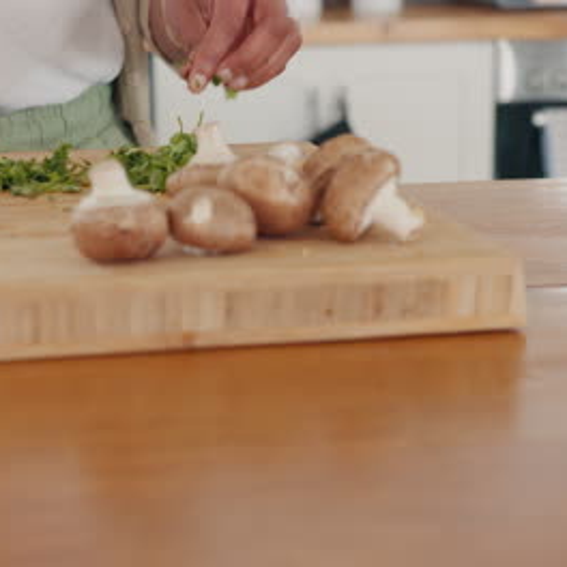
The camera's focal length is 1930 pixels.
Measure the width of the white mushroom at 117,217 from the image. roughly 45 millimeters
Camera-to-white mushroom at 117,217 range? roughly 978 millimeters
